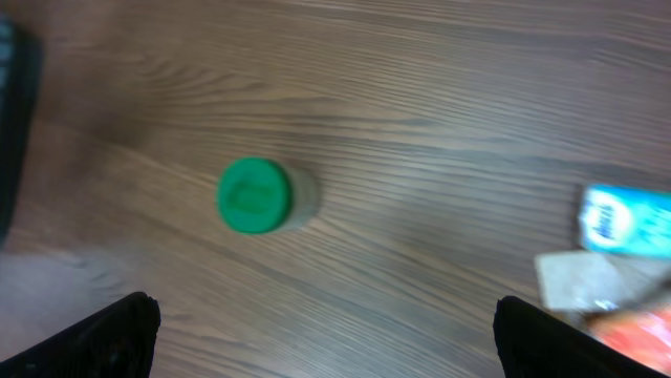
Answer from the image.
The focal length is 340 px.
[request] Whether the teal plastic packet at [625, 213] is to the gripper's right.
(a) Yes
(b) No
[reply] (a) Yes
[request] Which way is the green lid at [255, 200], left or right of the gripper jaws?
(a) left
(b) right
[reply] (a) left
[request] Let me know the depth of the green lid at [255, 200].
(a) 28 cm
(b) 14 cm
(c) 123 cm
(d) 59 cm
[reply] (a) 28 cm
[request] Along the gripper's forward direction, how far do the fingertips have left to the teal plastic packet at [625, 213]?
(a) 60 cm
(b) 30 cm
(c) 15 cm
[reply] (c) 15 cm
